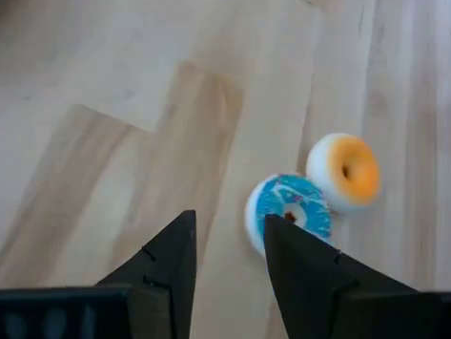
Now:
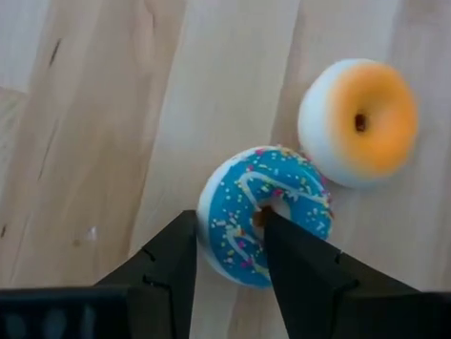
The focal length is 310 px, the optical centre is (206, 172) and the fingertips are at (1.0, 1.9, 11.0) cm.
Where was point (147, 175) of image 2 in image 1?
[221, 188]
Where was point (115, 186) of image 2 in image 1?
[202, 193]
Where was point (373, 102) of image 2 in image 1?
[352, 160]
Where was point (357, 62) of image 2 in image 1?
[340, 135]
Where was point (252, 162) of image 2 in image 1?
[279, 179]
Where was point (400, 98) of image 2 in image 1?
[368, 159]
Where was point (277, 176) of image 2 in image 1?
[295, 187]
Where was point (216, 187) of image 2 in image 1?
[259, 193]
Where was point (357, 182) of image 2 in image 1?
[347, 209]
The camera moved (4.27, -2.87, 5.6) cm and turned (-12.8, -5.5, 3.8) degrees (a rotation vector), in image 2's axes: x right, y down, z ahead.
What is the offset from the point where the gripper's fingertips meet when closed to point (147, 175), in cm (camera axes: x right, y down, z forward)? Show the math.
Match in image 1: (221, 188)
Lens distortion: small
Without the rotation = (221, 188) rotated by (12.8, 5.5, -3.8) degrees = (250, 116)
Parallax in x = 250 - 147 = 103 px
Pixels from centre = 250 - 206 = 44 px
Depth = (focal length * move right - pixels from centre * move ahead) / parallax = (310 * 4.27 - 44 * 5.6) / 103 = (1323.7 - 246.4) / 103 = 1077.3 / 103 = 10.5 cm
Right of the camera = (x - centre x) * depth / focal length = (147 - 206) * 10.5 / 310 = -2.0 cm
Down from the camera = (y - centre y) * depth / focal length = (175 - 172) * 10.5 / 310 = 0.1 cm
Offset = (right, down, depth) - fingertips = (-2.0, 0.1, 10.5) - (1.0, 1.9, 11.0) = (-3.0, -1.8, -0.5) cm
Would closing now pinch that exact spot? no
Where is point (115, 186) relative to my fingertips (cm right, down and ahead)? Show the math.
Match in image 1: (202, 193)
Lens distortion: small
Without the rotation = (202, 193) rotated by (12.8, 5.5, -3.8) degrees = (231, 122)
Parallax in x = 231 - 115 = 116 px
Pixels from centre = 231 - 206 = 25 px
Depth = (focal length * move right - pixels from centre * move ahead) / parallax = (310 * 4.27 - 25 * 5.6) / 116 = (1323.7 - 140) / 116 = 1183.7 / 116 = 10.2 cm
Right of the camera = (x - centre x) * depth / focal length = (115 - 206) * 10.2 / 310 = -3.0 cm
Down from the camera = (y - centre y) * depth / focal length = (186 - 172) * 10.2 / 310 = 0.5 cm
Offset = (right, down, depth) - fingertips = (-3.0, 0.5, 10.2) - (1.0, 1.9, 11.0) = (-4.0, -1.4, -0.8) cm
Would closing now pinch that exact spot? maybe
